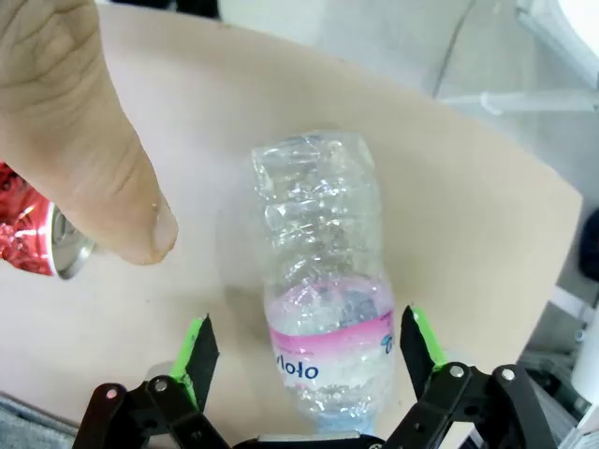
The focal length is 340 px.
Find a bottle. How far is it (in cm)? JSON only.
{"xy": [323, 281], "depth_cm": 13.1}
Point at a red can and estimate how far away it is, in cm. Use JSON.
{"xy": [28, 234], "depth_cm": 10.6}
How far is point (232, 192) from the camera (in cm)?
16.1
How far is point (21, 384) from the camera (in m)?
0.17
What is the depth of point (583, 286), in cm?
130.1
